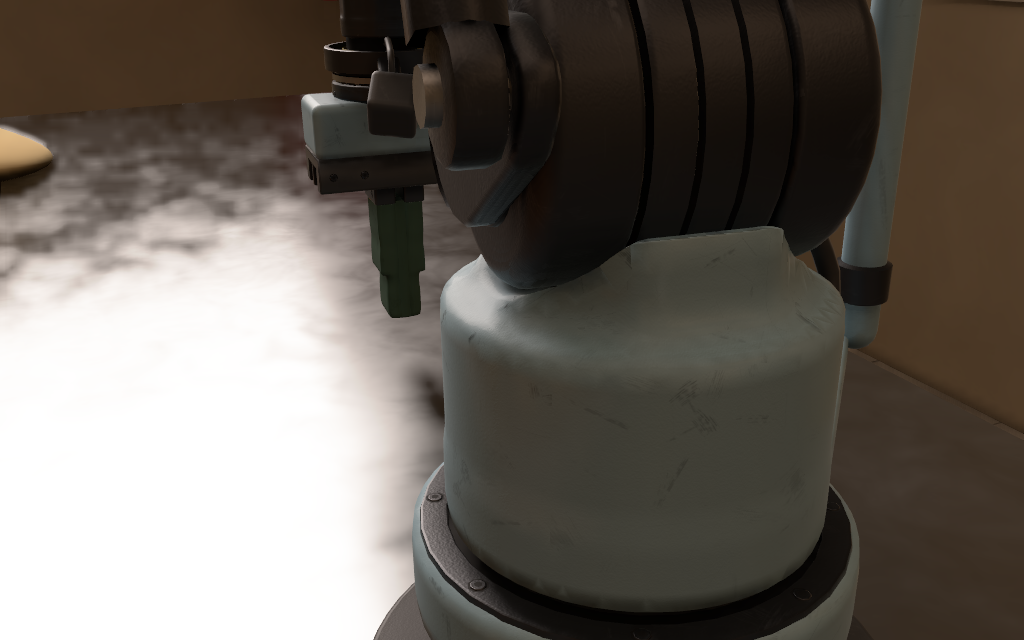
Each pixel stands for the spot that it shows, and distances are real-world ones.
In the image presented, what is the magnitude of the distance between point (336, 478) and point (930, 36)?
7.392 ft

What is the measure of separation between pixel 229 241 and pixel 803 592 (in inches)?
28.21

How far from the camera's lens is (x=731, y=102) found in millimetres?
190

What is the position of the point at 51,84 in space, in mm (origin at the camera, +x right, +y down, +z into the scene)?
(-1238, -633, 2577)

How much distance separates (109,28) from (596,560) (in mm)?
2751

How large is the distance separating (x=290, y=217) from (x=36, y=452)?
0.454 metres

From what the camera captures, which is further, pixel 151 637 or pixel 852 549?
pixel 151 637

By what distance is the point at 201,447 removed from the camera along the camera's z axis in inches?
19.96

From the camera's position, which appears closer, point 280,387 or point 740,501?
point 740,501

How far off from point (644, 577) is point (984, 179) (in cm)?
230.6

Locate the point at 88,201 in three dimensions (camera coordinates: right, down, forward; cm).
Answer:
(-44.0, -12.3, 99.5)

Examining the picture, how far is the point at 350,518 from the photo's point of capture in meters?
0.443

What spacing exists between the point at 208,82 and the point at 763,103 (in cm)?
277.8

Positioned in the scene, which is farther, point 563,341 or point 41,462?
point 41,462

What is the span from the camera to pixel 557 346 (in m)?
0.205

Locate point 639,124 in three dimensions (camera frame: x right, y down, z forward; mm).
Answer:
(25, -38, 185)

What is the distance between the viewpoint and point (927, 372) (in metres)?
2.479

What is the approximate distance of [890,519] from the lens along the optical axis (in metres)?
0.435

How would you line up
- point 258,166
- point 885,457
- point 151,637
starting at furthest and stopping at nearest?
point 258,166 > point 885,457 > point 151,637

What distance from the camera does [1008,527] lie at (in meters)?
0.428

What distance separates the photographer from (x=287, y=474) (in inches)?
18.89

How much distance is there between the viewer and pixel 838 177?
0.671 ft

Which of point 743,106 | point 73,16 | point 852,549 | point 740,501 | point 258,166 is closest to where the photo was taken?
point 743,106
